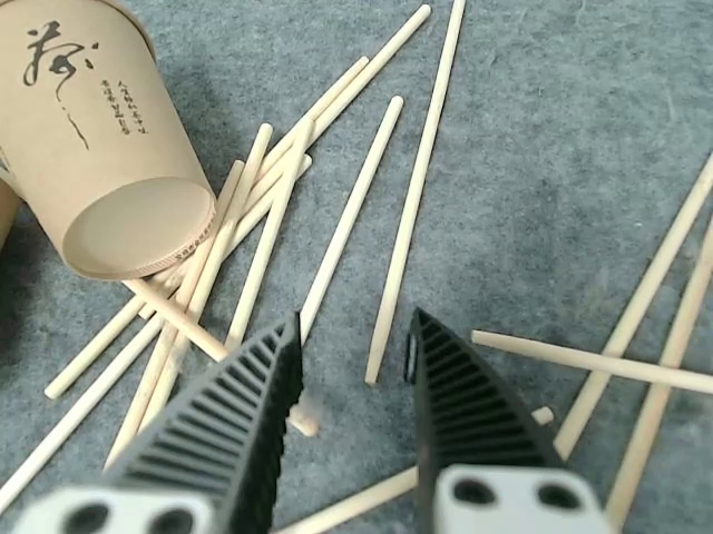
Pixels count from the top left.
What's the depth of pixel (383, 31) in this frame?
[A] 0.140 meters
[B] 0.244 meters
B
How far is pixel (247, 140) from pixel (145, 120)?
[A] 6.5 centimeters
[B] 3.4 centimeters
A
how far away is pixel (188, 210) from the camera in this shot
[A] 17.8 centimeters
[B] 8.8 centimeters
A
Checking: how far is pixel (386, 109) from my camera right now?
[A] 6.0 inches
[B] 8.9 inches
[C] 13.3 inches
B
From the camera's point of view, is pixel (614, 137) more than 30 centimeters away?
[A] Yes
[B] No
B
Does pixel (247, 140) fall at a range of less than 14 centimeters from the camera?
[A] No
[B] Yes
A
